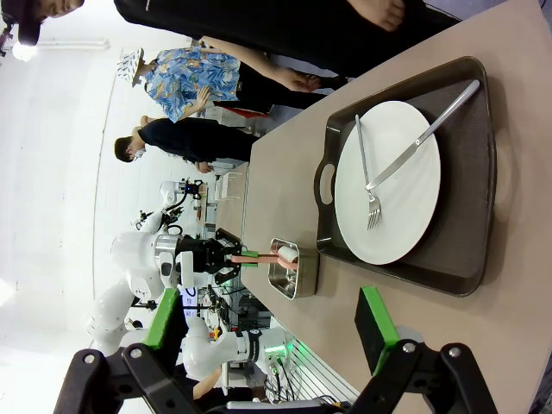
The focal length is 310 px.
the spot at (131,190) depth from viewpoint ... 4.38m
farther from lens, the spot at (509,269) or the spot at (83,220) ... the spot at (83,220)
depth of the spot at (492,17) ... 0.28m
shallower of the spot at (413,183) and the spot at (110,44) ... the spot at (413,183)
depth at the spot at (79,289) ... 4.06m
